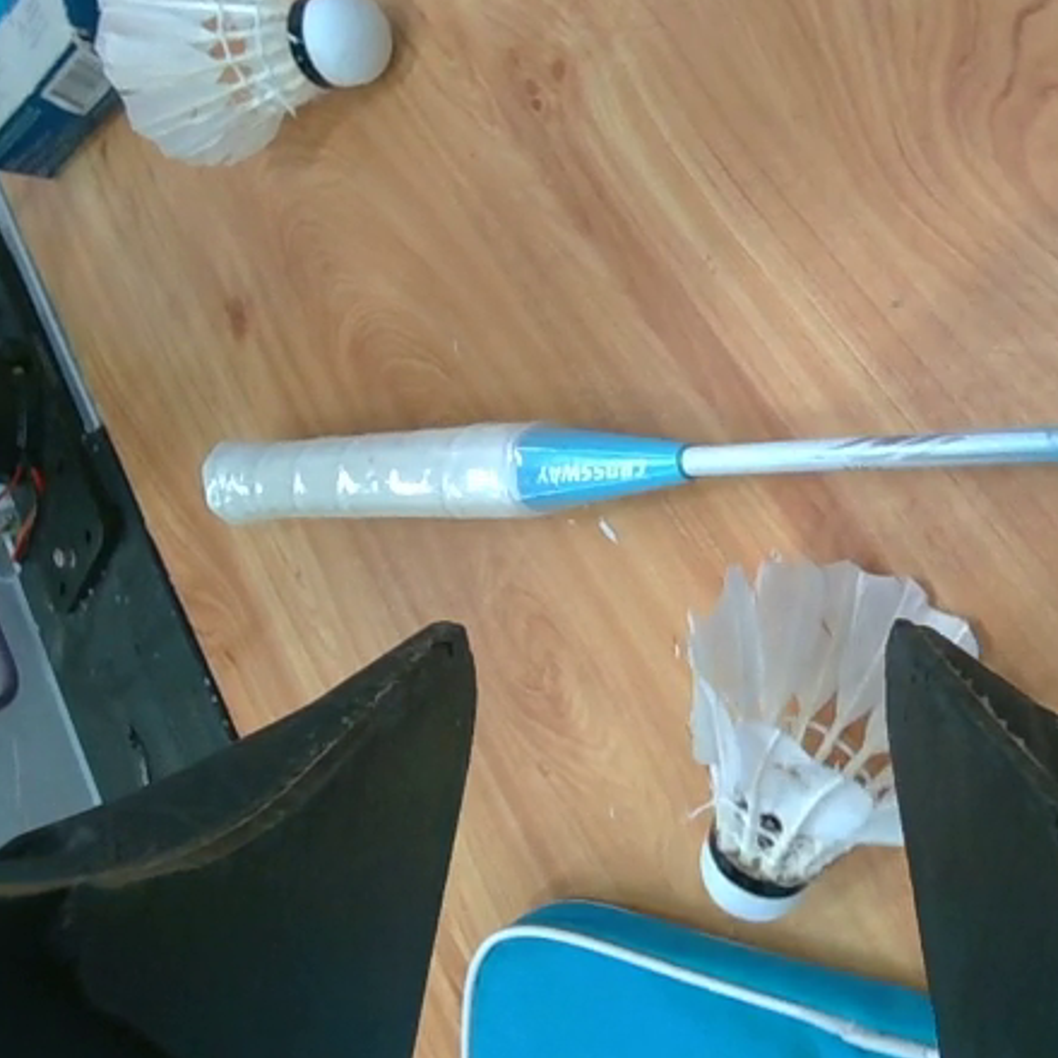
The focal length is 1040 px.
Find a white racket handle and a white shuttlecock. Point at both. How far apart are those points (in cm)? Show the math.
White racket handle: pixel (417, 472), depth ≈ 28.7 cm
White shuttlecock: pixel (792, 633), depth ≈ 21.1 cm
Difference across the image ≈ 10.3 cm
Depth difference = 28.7 − 21.1 = 7.6 cm
Total distance = √(difference across the image² + depth difference²) = √(10.3² + 7.6²) = 12.8 cm
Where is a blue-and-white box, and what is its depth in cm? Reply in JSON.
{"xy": [34, 94], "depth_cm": 41.3}
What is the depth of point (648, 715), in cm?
27.7
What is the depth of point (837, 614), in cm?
21.8
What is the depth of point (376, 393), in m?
0.338
